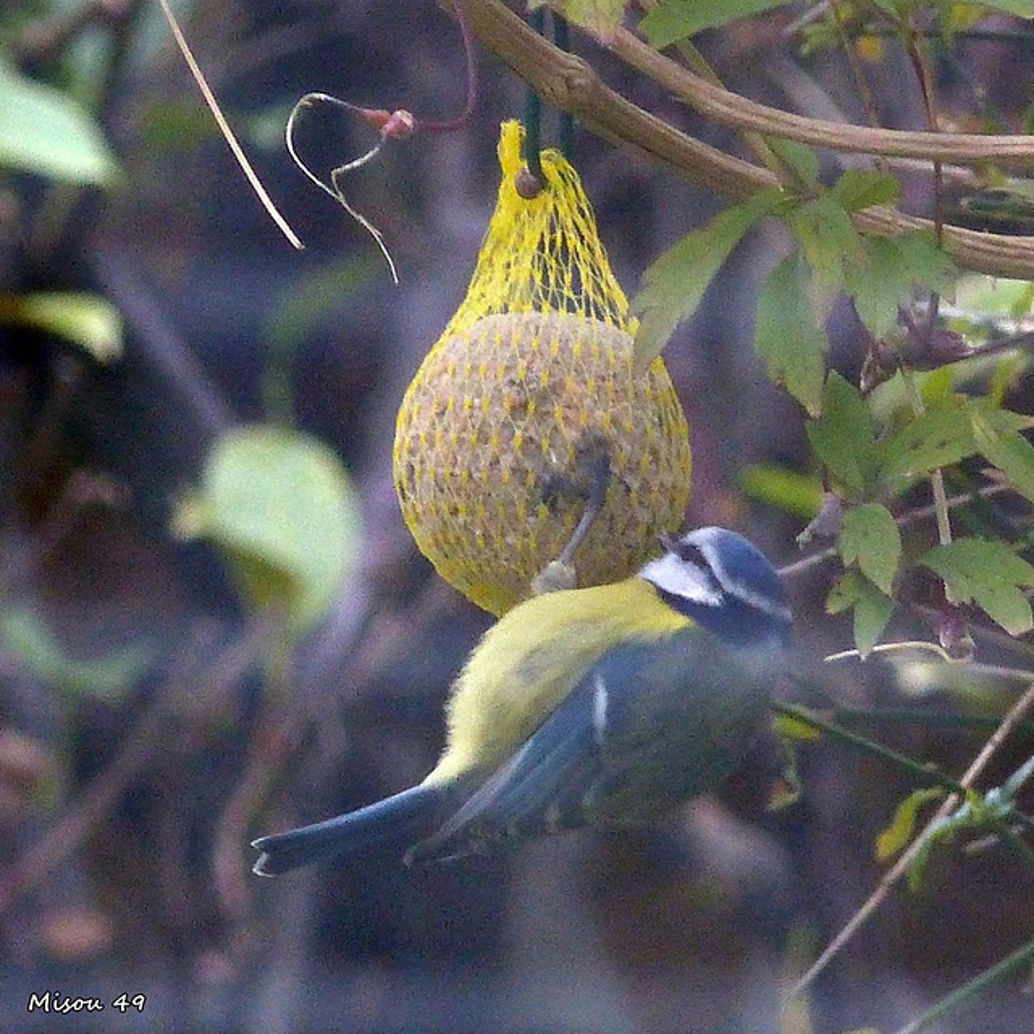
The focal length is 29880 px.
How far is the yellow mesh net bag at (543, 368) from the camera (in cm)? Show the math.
Opposite edges: (502, 123), (682, 523)
Actual size ≈ 8.6 cm
Size in pixels = √((682 - 502)² + (523 - 123)²) = 439 px
Distance = focal length × actual size / size in pixels = 29880 × 8.6 / 439 = 585.3 cm
